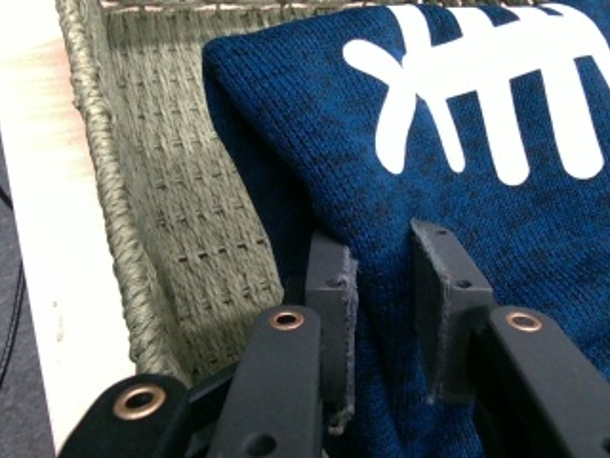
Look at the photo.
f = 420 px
- Could you estimate how far the basket at (187, 220) is from the camera? Give it in centimeters. Just the number.
= 23.7
- Could you estimate how far the spot at (397, 374) is from the camera? Give it in centimeters. Just the number.
= 9.8
- Could you estimate how far the spot at (521, 296) is from the camera? Give it in centimeters. Just the number.
= 12.2
- Could you estimate how far the spot at (23, 401) is from the camera? Give it in centimeters. Just the number.
= 80.7
- Could you estimate how far the spot at (21, 199) is from the camera? Give it in centimeters. Just the number.
= 23.5
- Could you estimate how far the spot at (508, 260) is from the camera? Give it in centimeters. Just the number.
= 12.5
- Distance of the spot at (399, 228) from camera < 6 centimetres? True or false?
= False.
- Let me know whether the spot at (454, 138) is farther from the camera than 30 centimetres. True or false?
= False.
